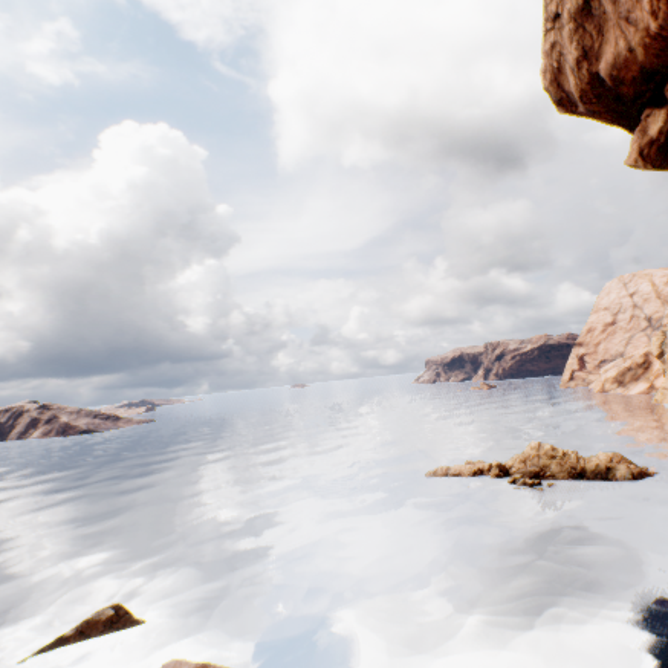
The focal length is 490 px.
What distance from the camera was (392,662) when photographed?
54.8ft

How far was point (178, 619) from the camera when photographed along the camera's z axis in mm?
22309

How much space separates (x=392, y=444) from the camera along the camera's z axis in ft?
204

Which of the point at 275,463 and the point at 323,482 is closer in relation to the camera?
the point at 323,482

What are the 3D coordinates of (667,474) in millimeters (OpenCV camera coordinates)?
(24274, 10186, 33389)

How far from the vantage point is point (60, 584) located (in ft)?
94.0

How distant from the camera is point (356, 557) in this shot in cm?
2642

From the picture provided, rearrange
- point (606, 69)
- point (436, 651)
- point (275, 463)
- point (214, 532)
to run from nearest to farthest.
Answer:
1. point (436, 651)
2. point (606, 69)
3. point (214, 532)
4. point (275, 463)

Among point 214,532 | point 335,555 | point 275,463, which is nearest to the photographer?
point 335,555

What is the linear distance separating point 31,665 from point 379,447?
44.1m

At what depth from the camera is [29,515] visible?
4685 centimetres

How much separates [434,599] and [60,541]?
94.2 ft

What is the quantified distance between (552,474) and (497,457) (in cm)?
1036

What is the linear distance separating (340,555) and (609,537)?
46.2 ft

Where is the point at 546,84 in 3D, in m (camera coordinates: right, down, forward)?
(11.52, -13.43, 24.74)

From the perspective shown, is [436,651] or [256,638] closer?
[436,651]

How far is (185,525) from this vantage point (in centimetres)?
3713

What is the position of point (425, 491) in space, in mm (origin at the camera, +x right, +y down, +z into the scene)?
(7289, 12059, 37524)

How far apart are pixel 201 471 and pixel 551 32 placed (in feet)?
177

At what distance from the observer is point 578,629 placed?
16772mm

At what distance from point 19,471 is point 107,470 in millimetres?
18857

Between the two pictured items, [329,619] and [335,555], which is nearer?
[329,619]

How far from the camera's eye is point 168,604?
78.8ft
